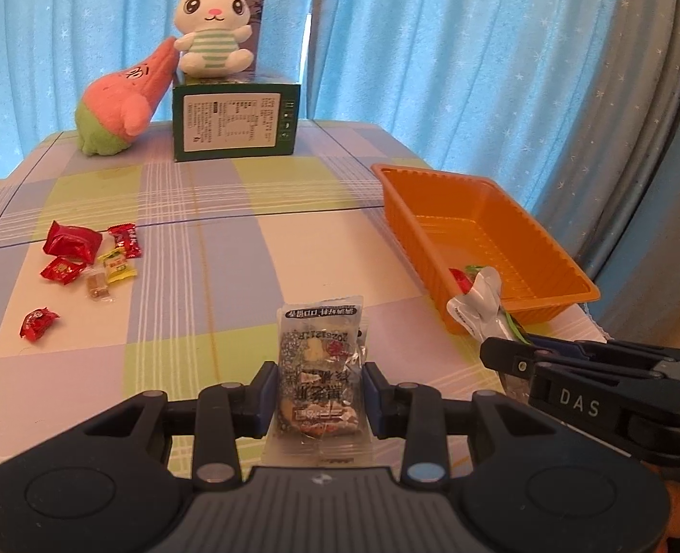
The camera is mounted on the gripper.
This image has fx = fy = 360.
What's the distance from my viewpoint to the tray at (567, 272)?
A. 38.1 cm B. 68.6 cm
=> A
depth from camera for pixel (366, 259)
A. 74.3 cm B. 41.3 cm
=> B
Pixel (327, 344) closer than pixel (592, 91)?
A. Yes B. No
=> A
